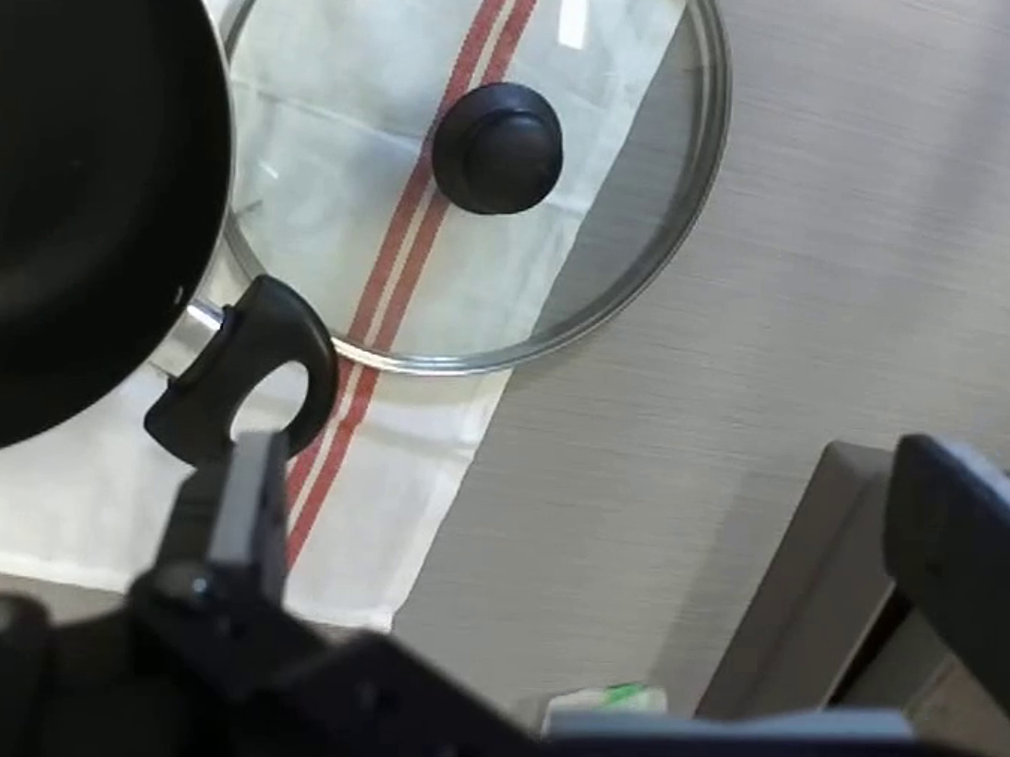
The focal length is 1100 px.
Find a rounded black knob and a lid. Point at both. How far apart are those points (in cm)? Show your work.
Rounded black knob: pixel (497, 133), depth: about 46.1 cm
Lid: pixel (476, 44), depth: about 49.2 cm
Offset in the image plane: about 4.7 cm
Depth offset = 49.2 - 46.1 = 3.1 cm
Distance = sqrt(offset in the image plane^2 + depth offset^2) = sqrt(4.7^2 + 3.1^2) = 5.6 cm
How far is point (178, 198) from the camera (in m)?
0.453
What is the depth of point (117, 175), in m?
0.478
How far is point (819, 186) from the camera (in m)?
0.557
